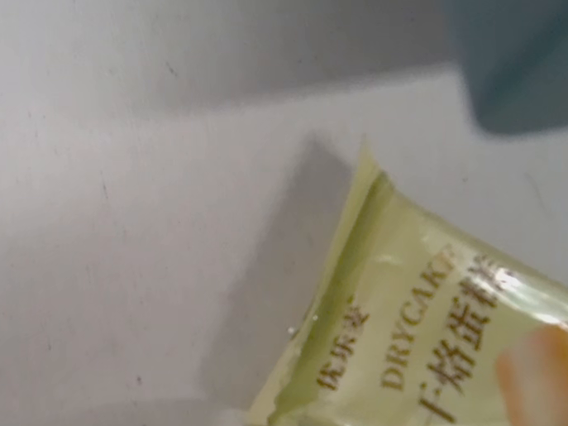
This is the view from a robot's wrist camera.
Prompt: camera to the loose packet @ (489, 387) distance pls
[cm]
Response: around 11.1cm

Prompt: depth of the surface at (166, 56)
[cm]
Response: around 13.6cm

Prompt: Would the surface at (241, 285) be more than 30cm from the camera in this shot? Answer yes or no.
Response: no

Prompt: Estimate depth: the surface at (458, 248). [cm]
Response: around 11.9cm

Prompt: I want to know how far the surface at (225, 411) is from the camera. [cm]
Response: around 11.0cm

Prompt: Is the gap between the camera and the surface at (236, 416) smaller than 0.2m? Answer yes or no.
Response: yes

